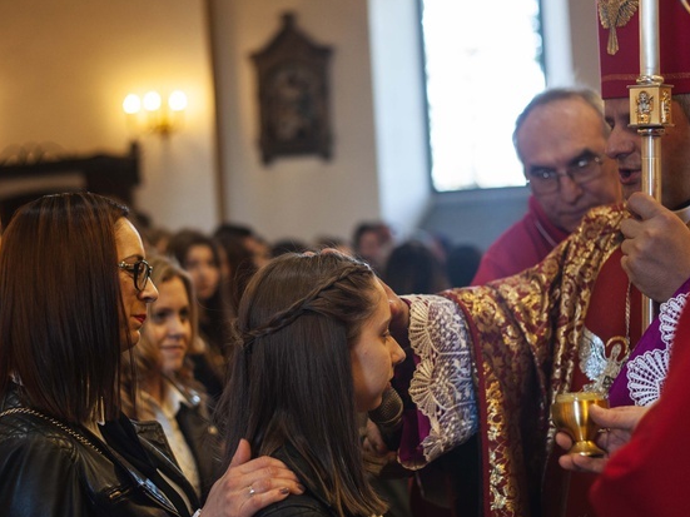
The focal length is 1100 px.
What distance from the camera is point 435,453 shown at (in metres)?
2.46

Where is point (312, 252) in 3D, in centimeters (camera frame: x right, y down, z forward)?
(-6, -1, 218)

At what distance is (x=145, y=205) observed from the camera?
1156cm

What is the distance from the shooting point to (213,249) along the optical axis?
5801mm

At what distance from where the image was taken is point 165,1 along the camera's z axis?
1141 centimetres

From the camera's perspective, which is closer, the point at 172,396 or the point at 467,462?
the point at 467,462

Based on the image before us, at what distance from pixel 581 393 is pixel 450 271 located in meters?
4.58

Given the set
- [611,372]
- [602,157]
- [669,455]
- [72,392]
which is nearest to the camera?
[669,455]

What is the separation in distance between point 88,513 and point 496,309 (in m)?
1.11

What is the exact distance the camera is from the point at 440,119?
38.8 feet

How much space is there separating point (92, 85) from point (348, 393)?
34.2 ft

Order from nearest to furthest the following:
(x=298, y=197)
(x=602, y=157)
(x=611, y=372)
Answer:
1. (x=611, y=372)
2. (x=602, y=157)
3. (x=298, y=197)

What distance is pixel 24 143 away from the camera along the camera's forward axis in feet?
39.3

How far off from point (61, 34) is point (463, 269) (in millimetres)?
7067

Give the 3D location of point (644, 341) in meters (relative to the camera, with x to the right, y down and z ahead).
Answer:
(0.61, 0.17, 2.26)

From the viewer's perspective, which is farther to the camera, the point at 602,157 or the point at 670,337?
the point at 602,157

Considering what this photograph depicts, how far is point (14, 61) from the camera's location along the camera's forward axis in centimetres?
1194

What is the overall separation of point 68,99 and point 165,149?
132cm

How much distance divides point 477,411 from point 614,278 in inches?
17.6

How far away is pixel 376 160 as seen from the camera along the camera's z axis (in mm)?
10977

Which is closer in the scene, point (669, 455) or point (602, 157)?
point (669, 455)

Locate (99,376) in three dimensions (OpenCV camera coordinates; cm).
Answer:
(-48, 23, 214)

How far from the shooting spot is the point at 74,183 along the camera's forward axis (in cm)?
1134
